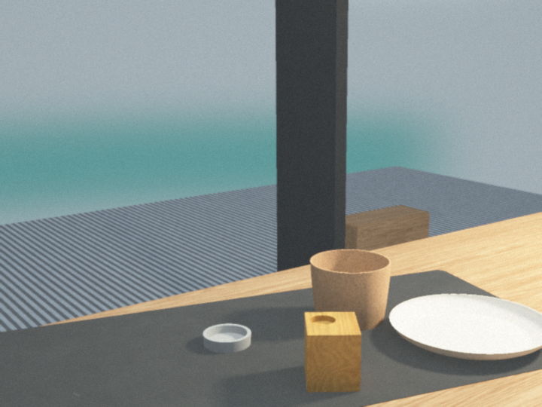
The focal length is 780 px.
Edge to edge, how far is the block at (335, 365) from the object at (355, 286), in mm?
92
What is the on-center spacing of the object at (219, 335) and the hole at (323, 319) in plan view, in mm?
140
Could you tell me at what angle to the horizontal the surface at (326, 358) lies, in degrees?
90
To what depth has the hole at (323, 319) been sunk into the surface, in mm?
7
